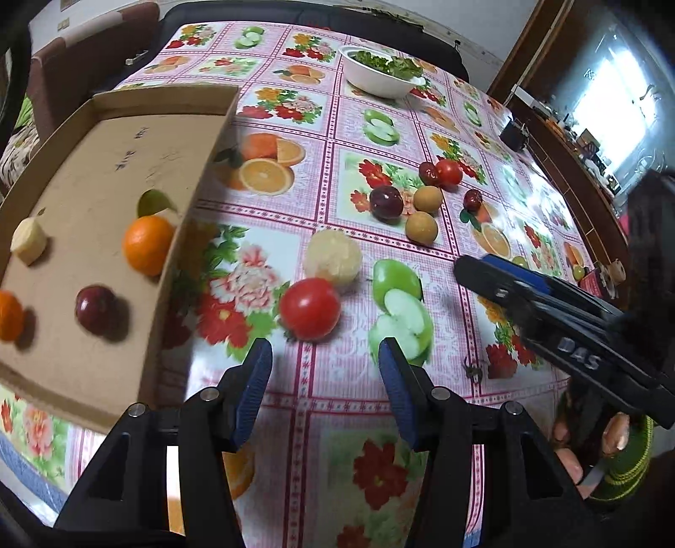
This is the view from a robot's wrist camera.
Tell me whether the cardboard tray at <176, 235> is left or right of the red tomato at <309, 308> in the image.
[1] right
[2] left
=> 2
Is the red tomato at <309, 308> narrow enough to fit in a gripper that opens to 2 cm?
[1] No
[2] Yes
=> 1
